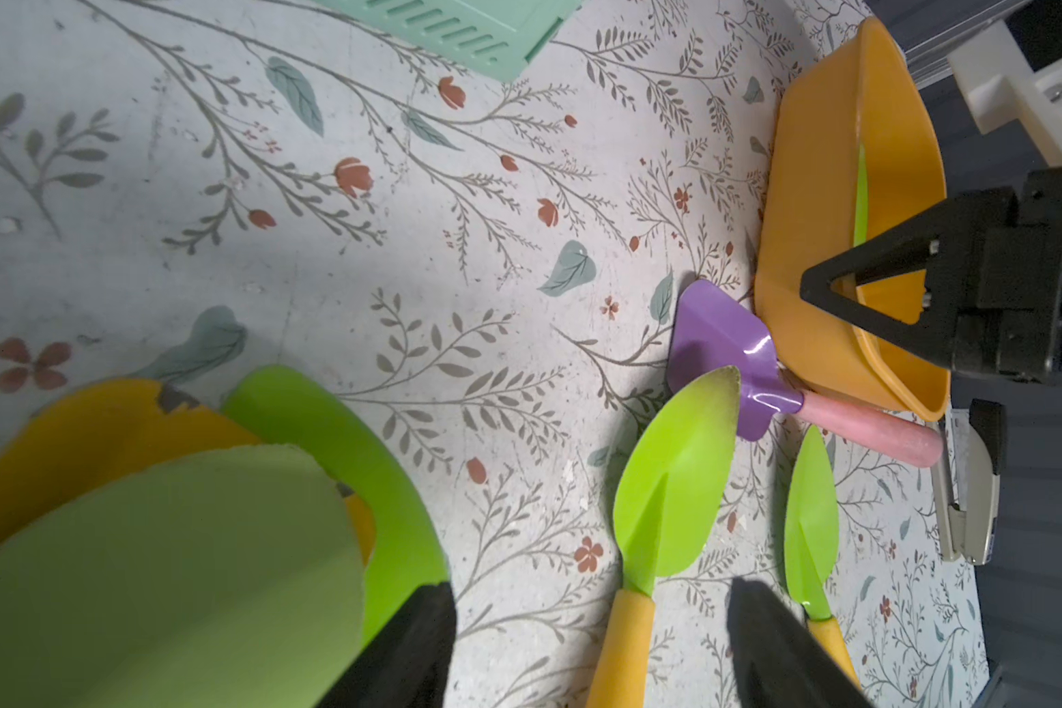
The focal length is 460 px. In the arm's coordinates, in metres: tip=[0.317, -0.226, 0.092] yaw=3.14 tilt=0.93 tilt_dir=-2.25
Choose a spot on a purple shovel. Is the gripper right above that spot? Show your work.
Purple shovel: at (720, 335)
Spot straight below the gripper: (438, 548)
Error right in the picture ≈ 0.142 m
Error up in the picture ≈ 0.085 m
Picture right, in the arm's axes = (cos(yaw), sin(yaw)) = (cos(3.14), sin(3.14)) = (-1.000, 0.002)
Picture up, in the arm's axes = (-sin(yaw), cos(yaw)) = (-0.002, -1.000)
Move = error right × picture right + error up × picture up = 0.142 × (-1.000, 0.002) + 0.085 × (-0.002, -1.000) = (-0.142, -0.085) m
Goal = tip + move = (0.317, -0.226) + (-0.142, -0.085) = (0.175, -0.311) m
Distance to move = √((-0.142)² + (-0.085)²) = 0.165 m
Lined up (within 0.02 m)? 0.165 ≥ 0.02, so no
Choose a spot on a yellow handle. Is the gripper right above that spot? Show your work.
Yellow handle: at (615, 702)
Spot straight below the gripper: (438, 548)
Error right in the picture ≈ 0.062 m
Error up in the picture ≈ -0.054 m
Picture right, in the arm's axes = (cos(yaw), sin(yaw)) = (cos(3.14), sin(3.14)) = (-1.000, 0.002)
Picture up, in the arm's axes = (-sin(yaw), cos(yaw)) = (-0.002, -1.000)
Move = error right × picture right + error up × picture up = 0.062 × (-1.000, 0.002) + (-0.054) × (-0.002, -1.000) = (-0.062, 0.054) m
Goal = tip + move = (0.317, -0.226) + (-0.062, 0.054) = (0.255, -0.172) m
Distance to move = √((-0.062)² + 0.054²) = 0.082 m
Lined up (within 0.02 m)? 0.082 ≥ 0.02, so no
